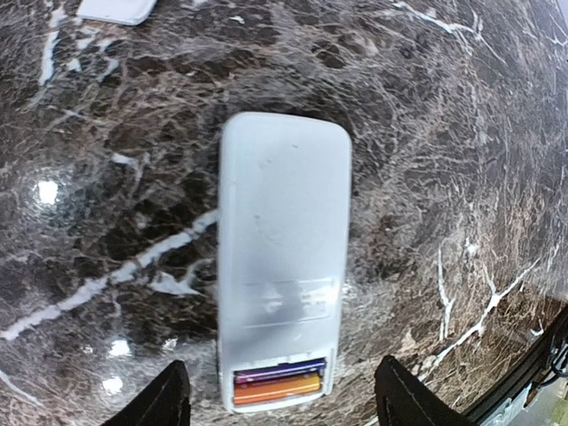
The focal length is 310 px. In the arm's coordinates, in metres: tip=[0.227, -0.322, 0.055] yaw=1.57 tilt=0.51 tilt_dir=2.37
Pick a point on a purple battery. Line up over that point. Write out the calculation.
Purple battery: pixel (282, 370)
Spot straight below the gripper: (261, 344)
Gap right in the picture ≈ 0.010 m
Gap up in the picture ≈ -0.018 m
Picture right, in the arm's axes = (cos(yaw), sin(yaw)) = (cos(1.57), sin(1.57)) = (0.001, 1.000)
Picture up, in the arm's axes = (-sin(yaw), cos(yaw)) = (-1.000, 0.001)
Move = gap right × picture right + gap up × picture up = 0.010 × (0.001, 1.000) + (-0.018) × (-1.000, 0.001) = (0.018, 0.010) m
New position = tip + move = (0.227, -0.322) + (0.018, 0.010) = (0.245, -0.312) m
Distance to move = √(0.018² + 0.010²) = 0.021 m
Lined up before moving (within 0.02 m)? 0.021 ≥ 0.02, so no
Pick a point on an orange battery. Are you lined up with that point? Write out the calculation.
Orange battery: pixel (296, 385)
Spot straight below the gripper: (261, 344)
Gap right in the picture ≈ 0.018 m
Gap up in the picture ≈ -0.029 m
Picture right, in the arm's axes = (cos(yaw), sin(yaw)) = (cos(1.57), sin(1.57)) = (0.001, 1.000)
Picture up, in the arm's axes = (-sin(yaw), cos(yaw)) = (-1.000, 0.001)
Move = gap right × picture right + gap up × picture up = 0.018 × (0.001, 1.000) + (-0.029) × (-1.000, 0.001) = (0.029, 0.018) m
New position = tip + move = (0.227, -0.322) + (0.029, 0.018) = (0.256, -0.304) m
Distance to move = √(0.029² + 0.018²) = 0.034 m
Lined up (within 0.02 m)? 0.034 ≥ 0.02, so no
